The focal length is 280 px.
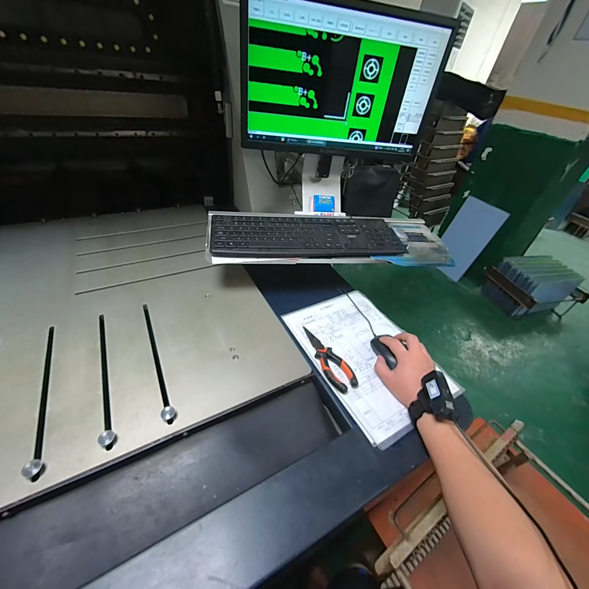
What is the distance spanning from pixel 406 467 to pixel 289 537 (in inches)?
7.35

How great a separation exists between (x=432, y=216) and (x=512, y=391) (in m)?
1.573

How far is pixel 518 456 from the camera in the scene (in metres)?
0.607

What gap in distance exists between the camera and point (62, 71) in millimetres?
846

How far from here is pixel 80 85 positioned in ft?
2.898

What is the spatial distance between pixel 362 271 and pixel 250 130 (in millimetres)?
1832

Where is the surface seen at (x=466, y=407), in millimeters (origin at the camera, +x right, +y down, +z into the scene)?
(301, 198, 483)

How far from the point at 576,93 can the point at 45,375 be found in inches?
103.11

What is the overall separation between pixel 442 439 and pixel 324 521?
0.192 meters

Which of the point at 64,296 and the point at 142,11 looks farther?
the point at 142,11

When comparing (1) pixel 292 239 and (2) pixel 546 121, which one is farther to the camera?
(2) pixel 546 121

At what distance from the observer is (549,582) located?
0.786 ft

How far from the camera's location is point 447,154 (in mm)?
2318

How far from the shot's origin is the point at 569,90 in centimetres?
158.4

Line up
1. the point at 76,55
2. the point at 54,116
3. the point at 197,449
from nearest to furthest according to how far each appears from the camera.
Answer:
the point at 197,449
the point at 76,55
the point at 54,116

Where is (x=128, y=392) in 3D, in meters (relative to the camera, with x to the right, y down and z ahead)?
(-0.262, 0.154, 0.435)

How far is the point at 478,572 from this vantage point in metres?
0.283

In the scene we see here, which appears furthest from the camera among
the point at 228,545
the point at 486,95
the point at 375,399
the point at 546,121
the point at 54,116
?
the point at 486,95

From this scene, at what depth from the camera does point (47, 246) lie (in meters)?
0.707

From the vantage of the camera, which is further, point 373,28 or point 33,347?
point 373,28

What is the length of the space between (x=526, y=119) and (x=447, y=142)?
1.634ft

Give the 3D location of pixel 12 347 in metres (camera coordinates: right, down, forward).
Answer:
(-0.489, 0.093, 0.477)

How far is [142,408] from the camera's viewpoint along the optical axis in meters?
0.419
